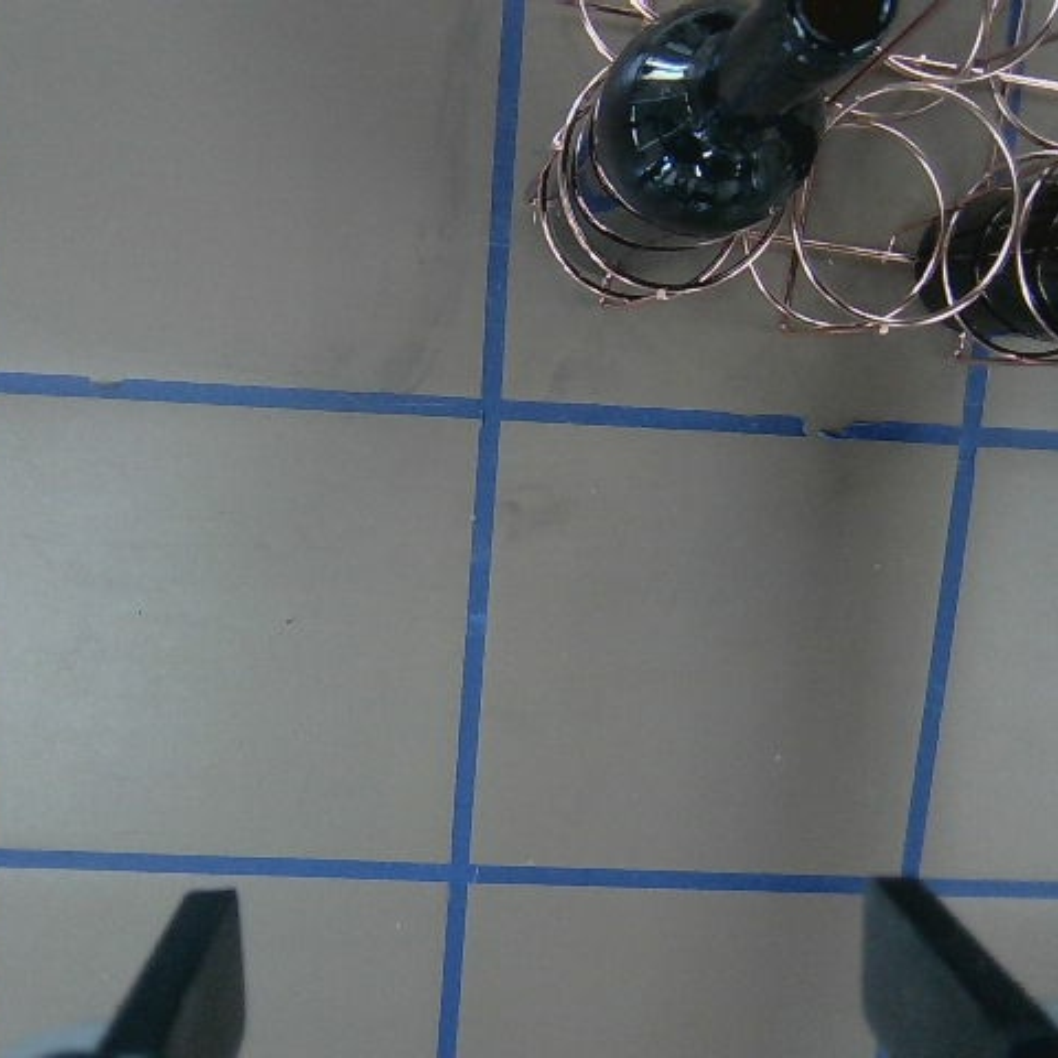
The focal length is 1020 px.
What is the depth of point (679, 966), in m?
0.540
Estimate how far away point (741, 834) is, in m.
0.529
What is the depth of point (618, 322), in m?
0.485
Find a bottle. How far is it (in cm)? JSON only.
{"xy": [708, 120], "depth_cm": 29.1}
